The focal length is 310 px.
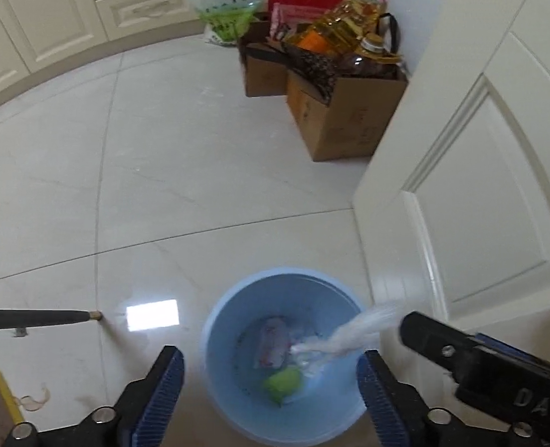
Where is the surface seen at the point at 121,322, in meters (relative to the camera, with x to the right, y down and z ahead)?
(-0.357, 0.220, 0.651)

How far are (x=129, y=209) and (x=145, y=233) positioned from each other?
0.301 feet

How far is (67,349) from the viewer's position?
24.13 inches

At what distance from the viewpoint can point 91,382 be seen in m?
0.58

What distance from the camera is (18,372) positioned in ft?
1.87

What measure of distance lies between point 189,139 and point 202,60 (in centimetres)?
39.6

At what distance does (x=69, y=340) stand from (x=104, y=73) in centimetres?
98.9

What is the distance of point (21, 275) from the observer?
26.98 inches

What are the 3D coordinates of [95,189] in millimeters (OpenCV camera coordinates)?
(-503, -111, 800)

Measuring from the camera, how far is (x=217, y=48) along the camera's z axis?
106.9cm

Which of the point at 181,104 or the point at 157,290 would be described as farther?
the point at 181,104

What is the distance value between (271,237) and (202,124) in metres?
0.41

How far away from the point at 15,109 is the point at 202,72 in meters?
0.86

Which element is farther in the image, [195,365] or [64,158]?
[64,158]

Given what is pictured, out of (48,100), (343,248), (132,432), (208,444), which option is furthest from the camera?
(48,100)

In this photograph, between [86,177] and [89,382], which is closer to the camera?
[89,382]

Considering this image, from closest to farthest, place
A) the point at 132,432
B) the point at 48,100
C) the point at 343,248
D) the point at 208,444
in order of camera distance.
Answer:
the point at 132,432 < the point at 208,444 < the point at 343,248 < the point at 48,100

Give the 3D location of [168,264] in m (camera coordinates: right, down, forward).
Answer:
(-0.251, 0.093, 0.716)

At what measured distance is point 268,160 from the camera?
2.783 feet

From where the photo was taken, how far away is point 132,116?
0.92 metres

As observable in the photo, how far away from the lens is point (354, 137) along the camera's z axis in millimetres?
752

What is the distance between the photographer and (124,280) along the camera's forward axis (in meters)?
0.69

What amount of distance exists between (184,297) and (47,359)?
1.359ft
